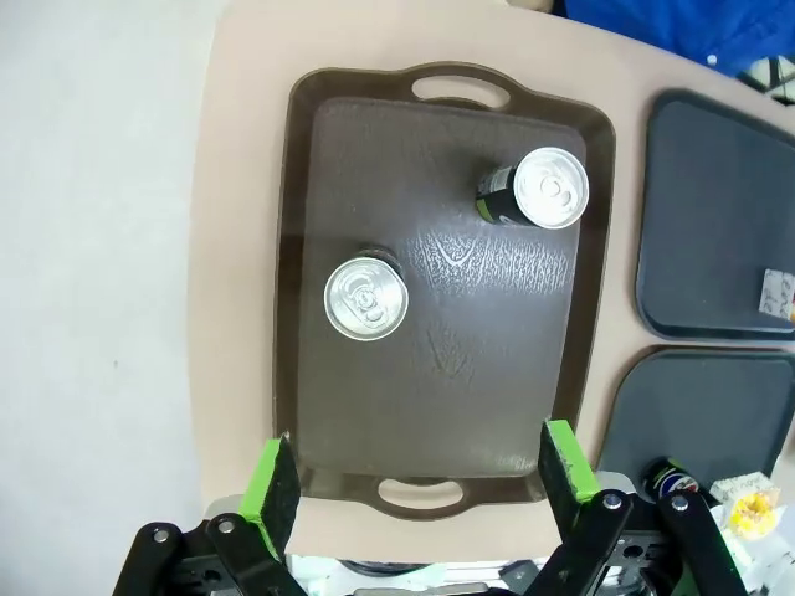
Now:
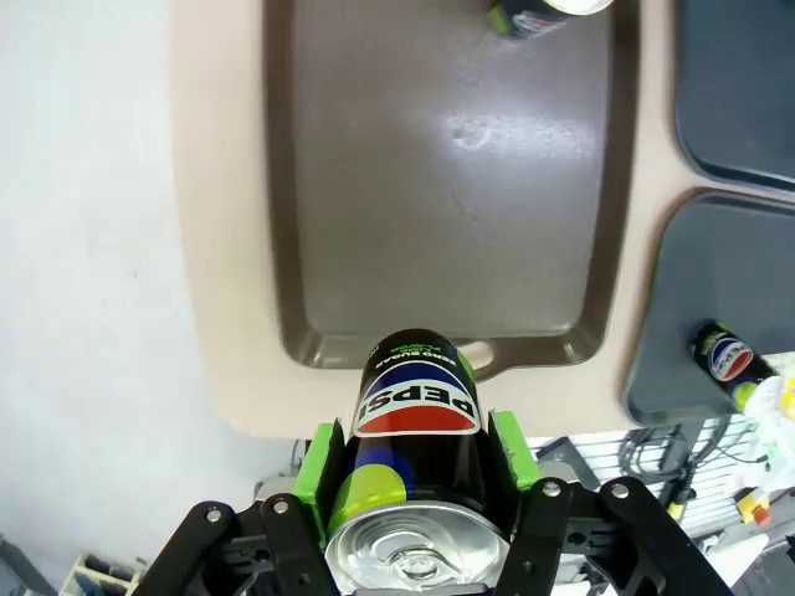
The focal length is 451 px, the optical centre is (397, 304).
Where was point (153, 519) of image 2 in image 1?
out of view
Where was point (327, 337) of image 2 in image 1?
[315, 469]
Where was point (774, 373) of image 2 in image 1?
[720, 501]
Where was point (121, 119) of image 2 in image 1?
[122, 212]
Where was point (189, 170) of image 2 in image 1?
[204, 310]
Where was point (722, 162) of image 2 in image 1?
[677, 320]
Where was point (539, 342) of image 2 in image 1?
[504, 481]
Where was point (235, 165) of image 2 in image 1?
[246, 312]
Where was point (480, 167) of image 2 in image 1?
[460, 333]
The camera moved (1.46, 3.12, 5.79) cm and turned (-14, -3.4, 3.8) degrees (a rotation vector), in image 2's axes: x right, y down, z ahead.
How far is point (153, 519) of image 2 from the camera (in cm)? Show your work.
In image 1: out of view, so can't triangulate
Depth by eye ≈ 184.0 cm
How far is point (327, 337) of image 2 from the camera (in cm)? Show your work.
In image 1: (315, 469)
Lens distortion: too large to triangulate
Depth by eye ≈ 40.2 cm
